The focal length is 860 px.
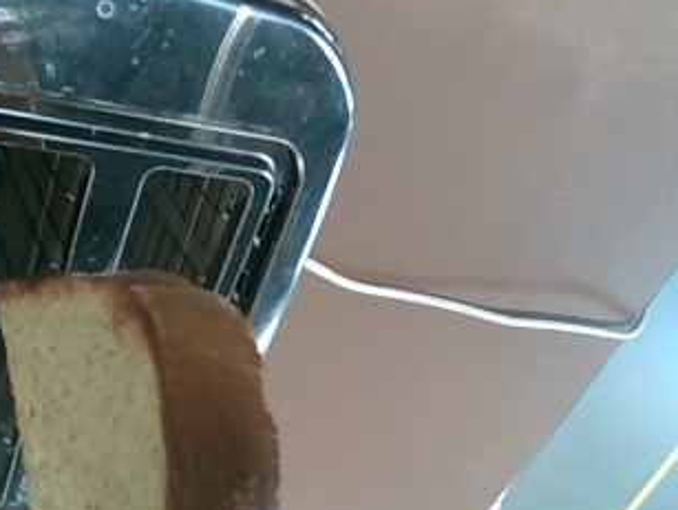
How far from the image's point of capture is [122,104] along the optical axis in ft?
0.754

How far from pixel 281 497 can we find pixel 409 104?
33.2 cm

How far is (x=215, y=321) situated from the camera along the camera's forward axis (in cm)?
14.4

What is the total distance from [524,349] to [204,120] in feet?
1.712

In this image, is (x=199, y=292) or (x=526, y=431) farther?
(x=526, y=431)

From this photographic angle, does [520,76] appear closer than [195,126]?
No

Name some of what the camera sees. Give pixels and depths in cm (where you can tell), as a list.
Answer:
- toaster (67, 239): 24.8 cm
- white cord (482, 312)

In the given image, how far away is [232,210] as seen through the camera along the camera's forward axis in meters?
0.272

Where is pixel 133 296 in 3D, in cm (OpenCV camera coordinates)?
(-3.6, 0.7, 14.6)

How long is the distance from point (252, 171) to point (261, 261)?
0.122ft

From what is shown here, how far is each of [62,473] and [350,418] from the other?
500 millimetres

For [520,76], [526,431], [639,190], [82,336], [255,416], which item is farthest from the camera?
[526,431]

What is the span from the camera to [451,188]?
0.577 m

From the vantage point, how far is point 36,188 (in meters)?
0.235

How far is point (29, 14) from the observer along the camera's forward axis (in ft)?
0.681

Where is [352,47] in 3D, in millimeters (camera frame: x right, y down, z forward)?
(6, -114, 482)

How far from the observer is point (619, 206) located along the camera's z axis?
67.2cm

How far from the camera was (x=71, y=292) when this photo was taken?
0.164m
